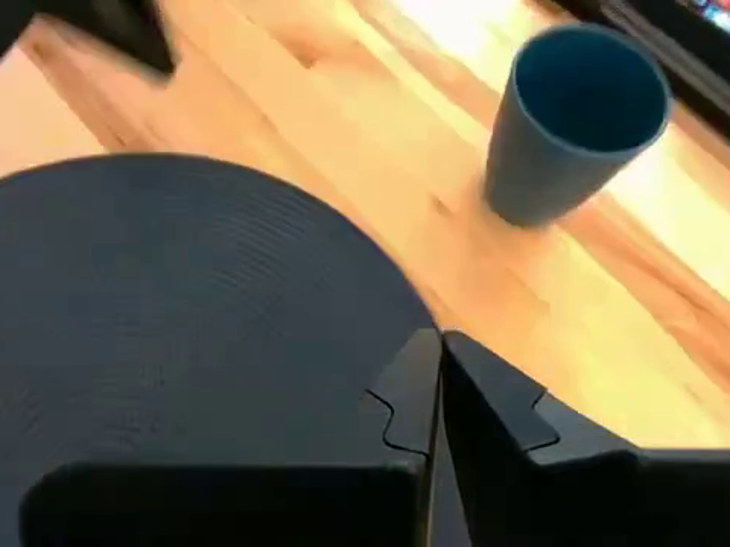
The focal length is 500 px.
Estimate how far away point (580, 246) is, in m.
0.32
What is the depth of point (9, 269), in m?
0.28
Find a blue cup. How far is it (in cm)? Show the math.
Pixel: (584, 108)
Endpoints: (485, 183), (640, 49)
Apparent size = sqrt((640 - 485)^2 + (183 - 49)^2) = 205 px
Real size: about 10.8 cm
Distance = focal length * real size / apparent size = 500 * 10.8 / 205 = 26.3 cm
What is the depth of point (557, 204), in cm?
28.4
